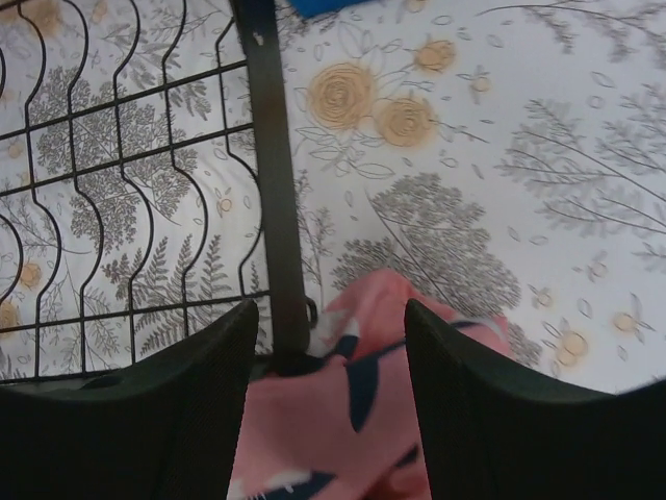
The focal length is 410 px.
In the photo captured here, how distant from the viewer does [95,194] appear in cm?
27.6

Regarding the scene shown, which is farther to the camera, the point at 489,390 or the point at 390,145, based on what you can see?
the point at 390,145

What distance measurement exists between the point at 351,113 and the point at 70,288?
8.70 inches

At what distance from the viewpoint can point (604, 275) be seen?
7.63 inches

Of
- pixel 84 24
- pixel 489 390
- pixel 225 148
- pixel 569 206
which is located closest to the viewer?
pixel 489 390

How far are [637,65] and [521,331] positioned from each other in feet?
0.460

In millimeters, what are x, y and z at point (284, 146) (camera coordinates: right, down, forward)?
(-29, -64, 241)

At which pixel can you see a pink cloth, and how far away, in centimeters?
[364, 427], 14.5 centimeters

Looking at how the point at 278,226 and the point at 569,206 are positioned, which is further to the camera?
the point at 278,226

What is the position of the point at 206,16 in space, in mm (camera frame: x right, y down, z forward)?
(-81, -153, 259)

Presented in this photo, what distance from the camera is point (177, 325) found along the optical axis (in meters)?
0.253

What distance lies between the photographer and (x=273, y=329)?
0.234m

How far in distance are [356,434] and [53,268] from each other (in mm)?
251

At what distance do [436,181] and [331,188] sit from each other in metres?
0.058

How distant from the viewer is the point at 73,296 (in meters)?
0.276

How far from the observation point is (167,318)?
10.06 inches

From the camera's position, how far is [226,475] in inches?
4.23

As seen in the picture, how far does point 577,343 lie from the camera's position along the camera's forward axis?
19.5cm
